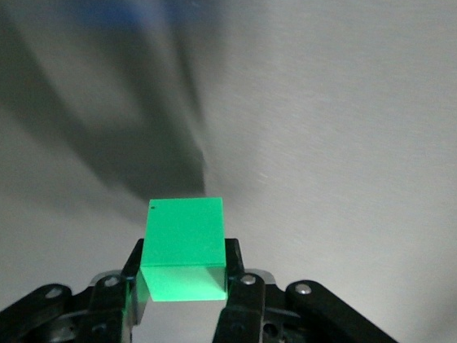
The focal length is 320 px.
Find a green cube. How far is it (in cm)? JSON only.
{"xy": [184, 249], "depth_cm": 12.8}
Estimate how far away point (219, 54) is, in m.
0.119
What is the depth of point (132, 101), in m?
0.131
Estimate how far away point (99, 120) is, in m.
0.136
